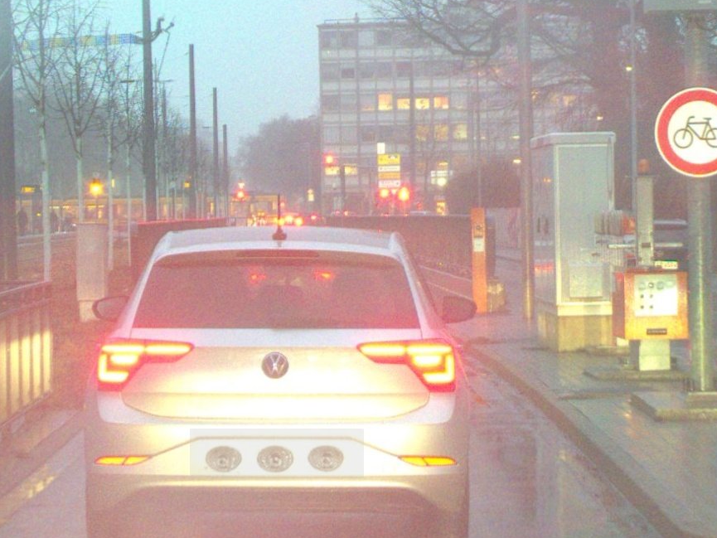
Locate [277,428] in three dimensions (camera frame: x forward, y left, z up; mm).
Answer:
(11680, 333, -650)

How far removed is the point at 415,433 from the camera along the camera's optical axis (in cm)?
1171

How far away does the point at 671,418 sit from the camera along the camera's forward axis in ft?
62.6

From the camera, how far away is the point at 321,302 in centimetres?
1165

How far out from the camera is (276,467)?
11590mm

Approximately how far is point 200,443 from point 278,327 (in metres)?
0.57

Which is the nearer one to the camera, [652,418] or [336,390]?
[336,390]

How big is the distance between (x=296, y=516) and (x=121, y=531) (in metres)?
0.72

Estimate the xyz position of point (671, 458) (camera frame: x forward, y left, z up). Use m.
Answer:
(19.03, -2.10, -1.26)

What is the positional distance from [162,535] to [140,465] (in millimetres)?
314

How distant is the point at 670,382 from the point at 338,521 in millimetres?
7793

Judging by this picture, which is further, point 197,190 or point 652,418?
point 652,418

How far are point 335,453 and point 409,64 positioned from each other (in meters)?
7.81

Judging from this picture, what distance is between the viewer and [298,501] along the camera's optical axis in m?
11.6

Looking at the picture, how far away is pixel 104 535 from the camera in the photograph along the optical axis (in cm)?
1160

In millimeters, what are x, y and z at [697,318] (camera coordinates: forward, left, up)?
(22819, -2727, -400)

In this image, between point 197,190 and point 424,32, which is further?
point 424,32

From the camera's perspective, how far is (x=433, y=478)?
11.6 meters

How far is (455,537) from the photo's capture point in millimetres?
11579

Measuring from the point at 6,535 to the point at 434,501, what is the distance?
5.76ft

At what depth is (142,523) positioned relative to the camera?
1156 cm
